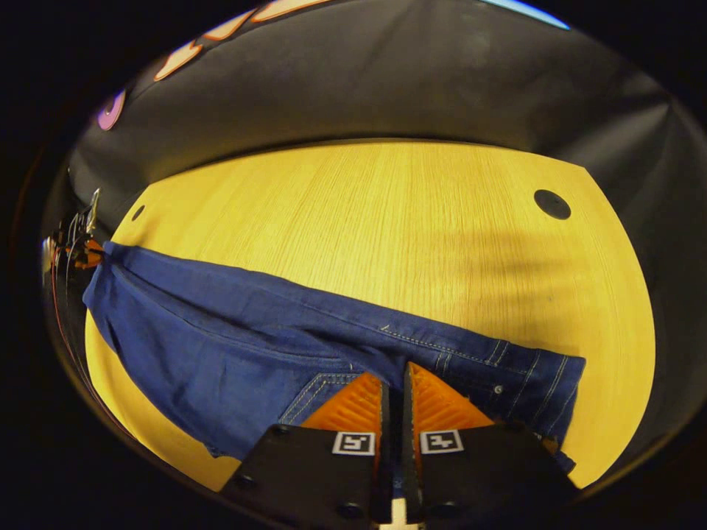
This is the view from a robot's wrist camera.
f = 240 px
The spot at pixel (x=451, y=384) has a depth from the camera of 0.13 m.
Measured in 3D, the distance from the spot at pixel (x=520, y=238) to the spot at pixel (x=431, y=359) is 0.17 m.
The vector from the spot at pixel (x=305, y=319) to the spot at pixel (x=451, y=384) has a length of 0.12 m.
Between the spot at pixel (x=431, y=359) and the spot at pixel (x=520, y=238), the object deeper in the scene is the spot at pixel (x=520, y=238).
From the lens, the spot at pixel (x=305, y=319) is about 0.18 m away.
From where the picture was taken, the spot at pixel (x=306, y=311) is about 0.18 m away.
